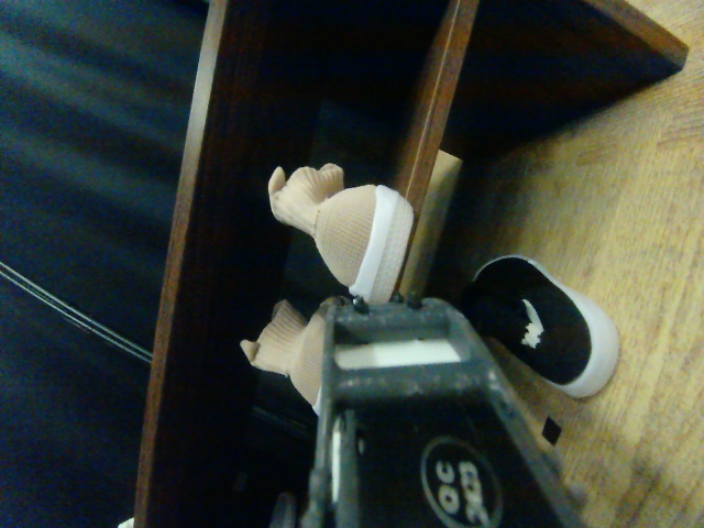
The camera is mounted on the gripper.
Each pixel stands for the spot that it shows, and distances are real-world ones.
Input: Report the point-to-point distance between the point at (x=542, y=19) and the point at (x=502, y=61). Use a full sentence.
Output: The distance of the point at (x=542, y=19) from the point at (x=502, y=61) is about 0.04 metres.
Input: I want to know how far the point at (x=516, y=78) is from the point at (x=535, y=37). Use a full sentence.
Output: A string stretched from the point at (x=516, y=78) to the point at (x=535, y=37) would measure 0.04 metres.
Input: What is the Euclidean distance between the point at (x=581, y=398) and the point at (x=521, y=64)? Use a full sentence.
Output: The point at (x=581, y=398) and the point at (x=521, y=64) sit about 0.19 metres from each other.
Input: Identify the one closer to the camera: the point at (x=535, y=37) or the point at (x=516, y=78). Use a full sentence.
Output: When the point at (x=535, y=37) and the point at (x=516, y=78) are compared by distance to the camera, the closer is the point at (x=535, y=37).
Input: In this picture, how far from the camera is the point at (x=581, y=398)? Use a full sentence.
Output: From the lens, the point at (x=581, y=398) is about 0.15 metres away.
Input: Estimate the camera's range to the point at (x=542, y=19). Use a full sentence.
Output: From the lens, the point at (x=542, y=19) is about 0.16 metres away.
Input: What depth would a depth sensor at the camera report for the point at (x=471, y=262)? Use a full sentence.
Output: In this image, the depth of the point at (x=471, y=262) is roughly 0.31 metres.
Input: How far off is the point at (x=521, y=64) from whoever took this picture? Use a full sentence.
Output: The depth of the point at (x=521, y=64) is 0.20 metres.
